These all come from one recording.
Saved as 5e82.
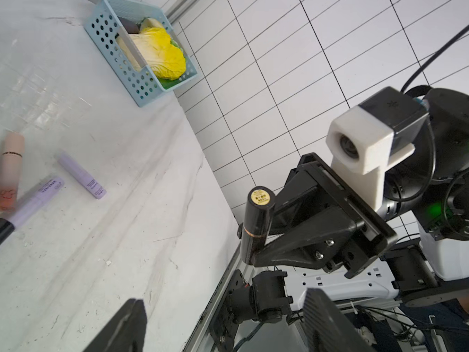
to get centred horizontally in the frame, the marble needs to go right.
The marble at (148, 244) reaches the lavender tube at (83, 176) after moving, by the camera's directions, 0.079m left, 0.114m up and 0.070m back.
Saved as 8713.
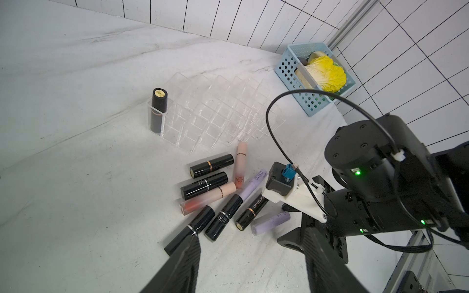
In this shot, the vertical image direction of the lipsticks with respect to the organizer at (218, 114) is down.
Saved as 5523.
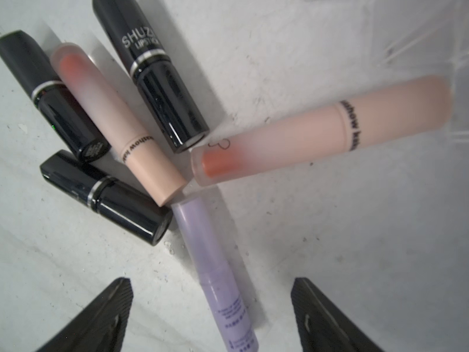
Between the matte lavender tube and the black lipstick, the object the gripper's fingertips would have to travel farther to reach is the black lipstick.
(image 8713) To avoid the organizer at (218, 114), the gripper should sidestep right.
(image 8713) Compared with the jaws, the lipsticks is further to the left in the image.
